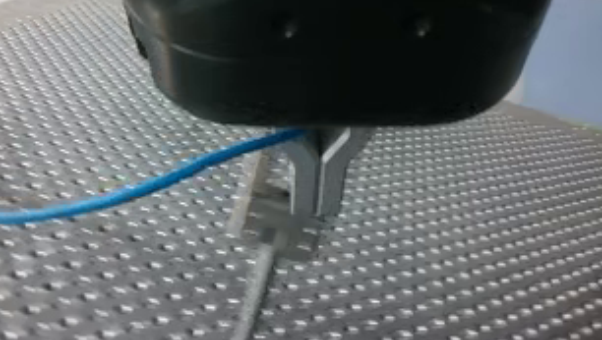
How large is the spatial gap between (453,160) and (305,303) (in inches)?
11.96

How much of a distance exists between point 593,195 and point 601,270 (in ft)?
0.510

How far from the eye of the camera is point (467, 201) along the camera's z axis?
0.532 metres

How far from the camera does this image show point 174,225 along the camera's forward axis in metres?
0.389

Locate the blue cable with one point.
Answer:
(91, 203)

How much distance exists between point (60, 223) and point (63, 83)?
0.221 meters

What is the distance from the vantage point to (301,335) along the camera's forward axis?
330 millimetres

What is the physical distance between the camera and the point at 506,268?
447 mm

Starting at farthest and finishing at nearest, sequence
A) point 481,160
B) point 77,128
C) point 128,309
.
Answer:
1. point 481,160
2. point 77,128
3. point 128,309

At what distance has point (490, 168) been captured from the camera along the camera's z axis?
612 millimetres

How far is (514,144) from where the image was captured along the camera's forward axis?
0.694 m

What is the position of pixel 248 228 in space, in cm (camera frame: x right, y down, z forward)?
(-1.8, 2.0, 20.6)

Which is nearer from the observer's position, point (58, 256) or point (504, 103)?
point (58, 256)

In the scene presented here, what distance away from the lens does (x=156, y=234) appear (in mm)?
377

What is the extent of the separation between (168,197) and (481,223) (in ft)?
0.841

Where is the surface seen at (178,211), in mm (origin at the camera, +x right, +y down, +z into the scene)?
(-84, 28, 403)

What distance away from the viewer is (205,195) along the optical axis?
430 mm

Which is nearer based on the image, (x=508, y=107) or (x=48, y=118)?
(x=48, y=118)
